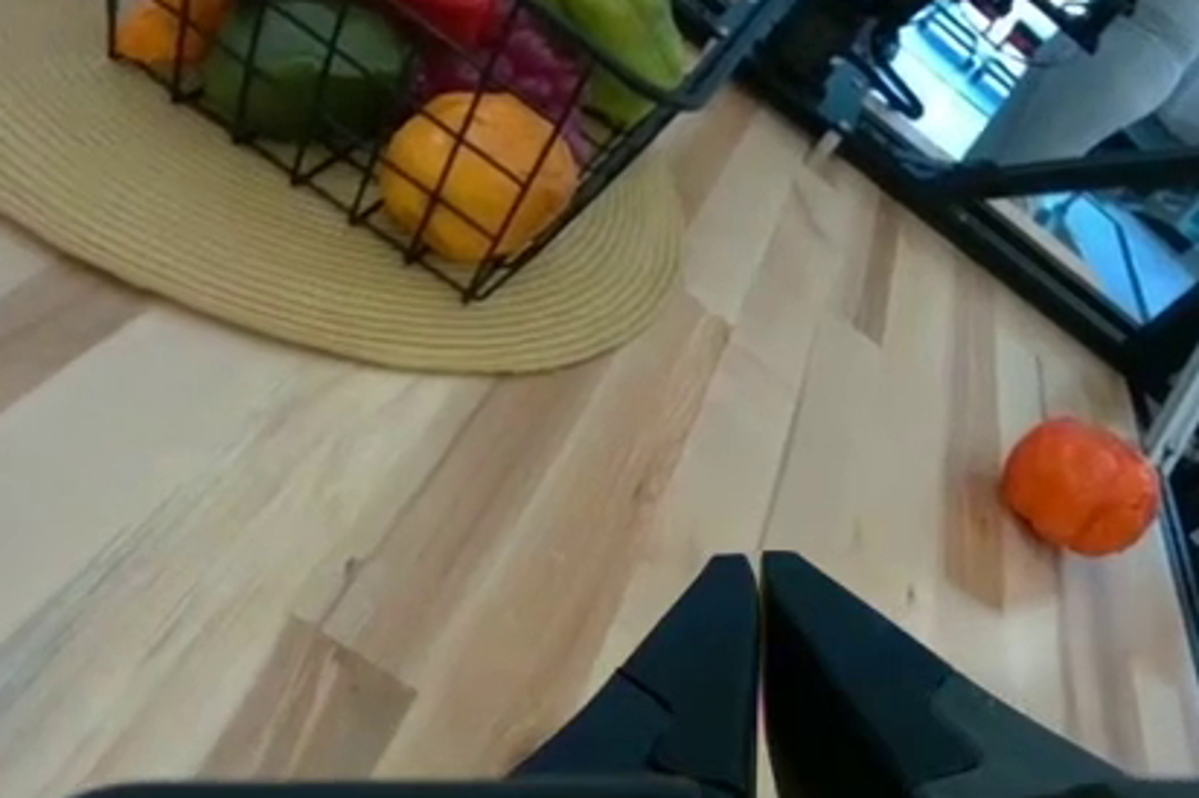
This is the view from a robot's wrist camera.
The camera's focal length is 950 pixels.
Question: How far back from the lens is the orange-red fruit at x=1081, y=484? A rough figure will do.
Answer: 48 centimeters

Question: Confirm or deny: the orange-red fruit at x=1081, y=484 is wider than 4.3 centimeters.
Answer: yes

